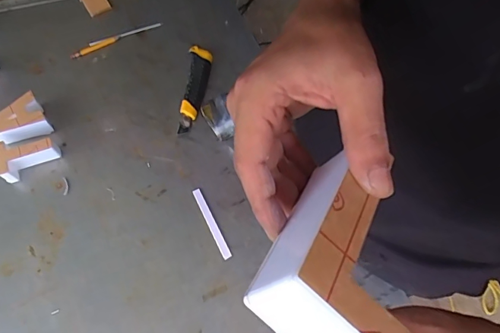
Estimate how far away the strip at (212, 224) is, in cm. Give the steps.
Opposite edges: (195, 189), (228, 259)
Real size ≈ 11.2 cm
Apparent size = √((228 − 195)² + (259 − 189)²) = 77 px
Focal length ≈ 420 px
Depth = focal length × real size ÷ apparent size = 420 × 11.2 ÷ 77 = 61.1 cm
